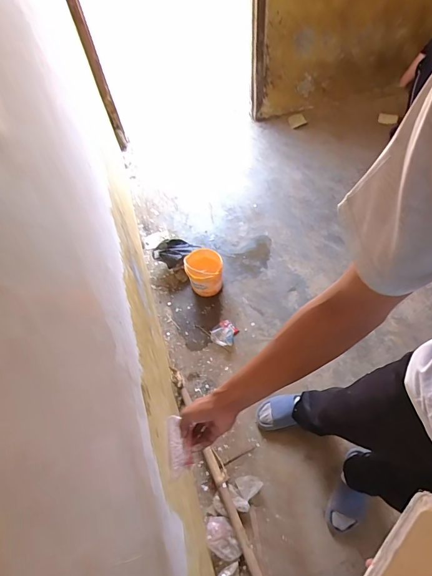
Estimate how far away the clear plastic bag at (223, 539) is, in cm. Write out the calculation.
Opposite edges: (211, 516), (229, 562)
Actual span ≈ 16.6 cm
Span in pixels = sqrt((229 - 211)^2 + (562 - 516)^2) = 49 px
Focal length ≈ 350 px
Depth = focal length * actual span / span in pixels = 350 * 16.6 / 49 = 118.6 cm
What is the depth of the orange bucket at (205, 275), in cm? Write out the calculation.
Opposite edges: (203, 247), (203, 297)
Actual span ≈ 22.1 cm
Span in pixels = 297 - 247 = 50 px
Depth = focal length * actual span / span in pixels = 350 * 22.1 / 50 = 154.7 cm
